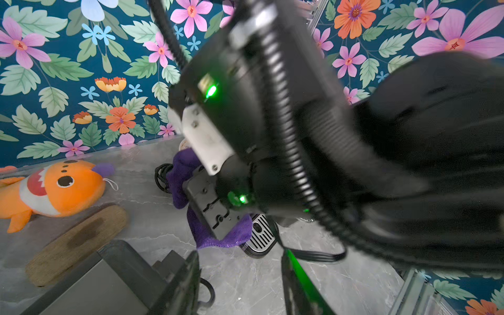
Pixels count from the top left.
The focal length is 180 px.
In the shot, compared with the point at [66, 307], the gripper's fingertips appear higher.
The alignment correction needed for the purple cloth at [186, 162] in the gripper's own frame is 7.5 cm to the left and 2.1 cm down.
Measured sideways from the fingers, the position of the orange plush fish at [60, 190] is 34.0 cm to the left.
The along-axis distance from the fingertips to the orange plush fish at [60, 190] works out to 20.4 cm.
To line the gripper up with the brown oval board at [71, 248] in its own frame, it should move 32.0 cm to the left and 19.8 cm down.
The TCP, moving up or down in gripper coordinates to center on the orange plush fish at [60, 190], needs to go 10.9 cm down.
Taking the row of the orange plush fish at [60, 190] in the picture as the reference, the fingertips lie below it.
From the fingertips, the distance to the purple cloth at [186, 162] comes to 16.3 cm.
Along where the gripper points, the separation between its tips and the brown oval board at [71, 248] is 15.7 cm.
